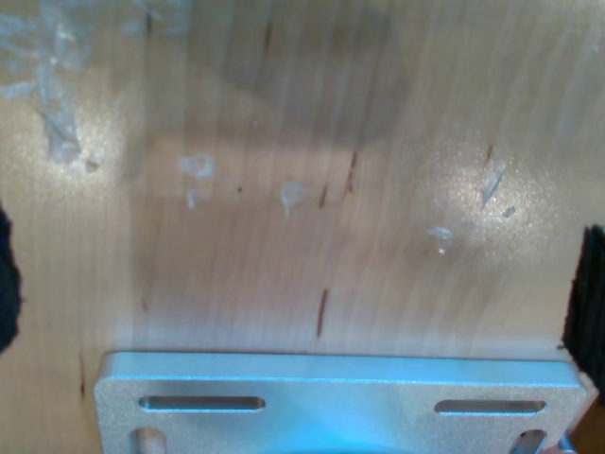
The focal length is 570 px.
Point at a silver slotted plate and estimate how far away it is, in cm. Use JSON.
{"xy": [332, 402], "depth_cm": 13.8}
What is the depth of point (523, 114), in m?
0.100
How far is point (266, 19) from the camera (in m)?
0.087
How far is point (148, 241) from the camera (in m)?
0.111
